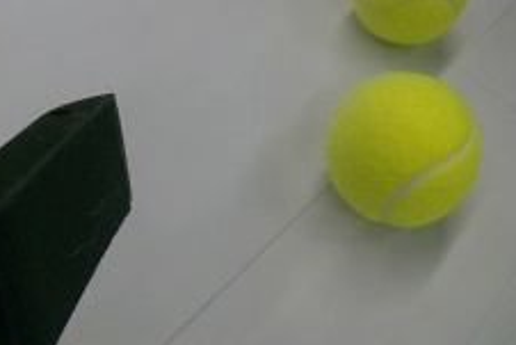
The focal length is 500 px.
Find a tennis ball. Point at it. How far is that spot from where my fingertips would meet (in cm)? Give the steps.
Where the fingertips would meet: at (332, 140), depth ≈ 10.8 cm
Tennis ball: at (402, 135), depth ≈ 18.8 cm
Ahead = object depth − fingertip depth = 18.8 − 10.8 = 8.0 cm
Right of the fingertips ≈ 3.0 cm
Down from the fingertips ≈ -0.5 cm
Straight-line distance = √(ahead² + right² + down²) = √(8.0² + 3.0² + (-0.5)²) = 8.6 cm
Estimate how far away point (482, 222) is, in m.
0.24
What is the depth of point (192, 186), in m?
0.23
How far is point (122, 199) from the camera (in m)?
0.09
